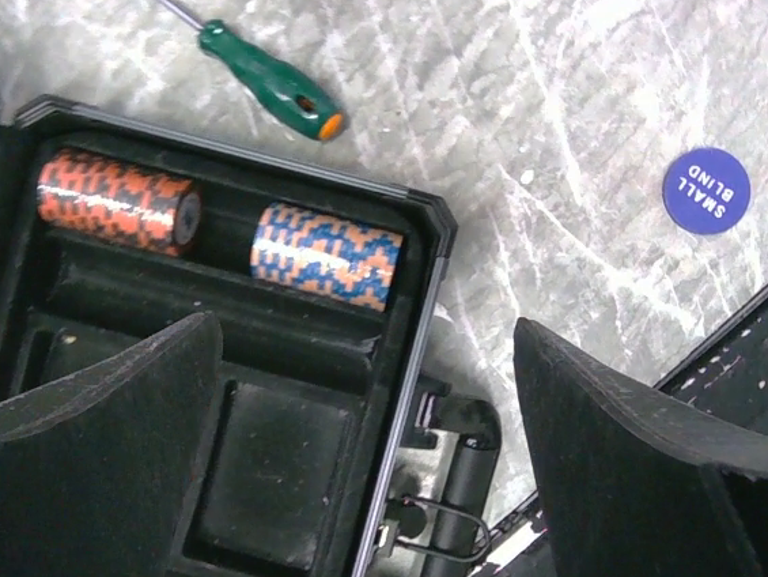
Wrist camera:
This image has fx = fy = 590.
Is the green-handled screwdriver @ column 280, row 86 on the gripper's line, within 5.1 cm? Yes or no?

no

The green-handled screwdriver @ column 280, row 86: how far in front of the fingers, along the direction the hand points?

~17.7 cm

Which way, and how far, should the hand shift sideways to be centered on the round blue button @ column 708, row 181?

right by 18.1 cm

What forward advance puts the fingertips level with the round blue button @ column 708, row 181?

~15.8 cm

